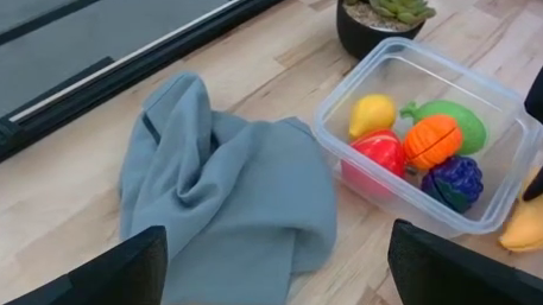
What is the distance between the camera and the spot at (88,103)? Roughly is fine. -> 0.4 metres
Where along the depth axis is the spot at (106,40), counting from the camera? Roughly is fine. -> 1.7 metres
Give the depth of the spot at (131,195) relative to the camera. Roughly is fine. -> 0.3 metres
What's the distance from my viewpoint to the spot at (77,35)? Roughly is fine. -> 1.7 metres
